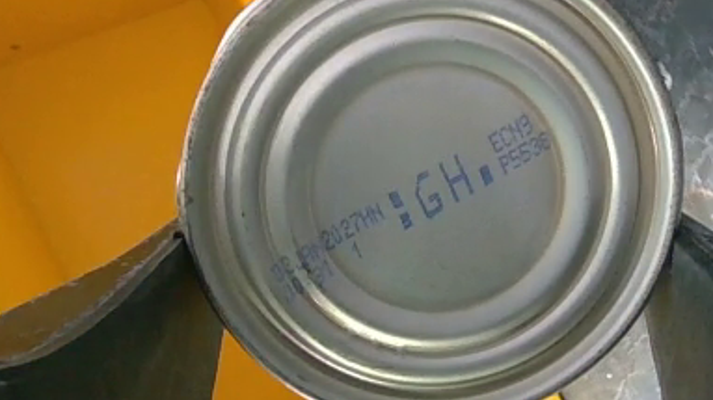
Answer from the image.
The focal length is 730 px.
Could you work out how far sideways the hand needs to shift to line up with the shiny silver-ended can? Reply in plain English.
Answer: Laterally, the shiny silver-ended can lies away from the gripper tips by 0.1 cm left.
